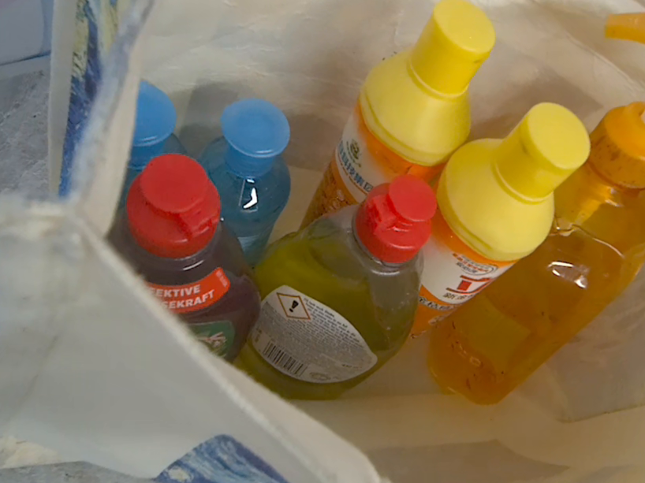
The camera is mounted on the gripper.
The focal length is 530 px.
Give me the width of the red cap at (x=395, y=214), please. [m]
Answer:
0.029 m.
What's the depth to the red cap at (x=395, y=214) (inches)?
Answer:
8.2 in.
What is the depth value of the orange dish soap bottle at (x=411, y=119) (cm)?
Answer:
23.2 cm.
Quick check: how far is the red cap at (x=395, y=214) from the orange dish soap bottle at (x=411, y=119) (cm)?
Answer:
4.7 cm.
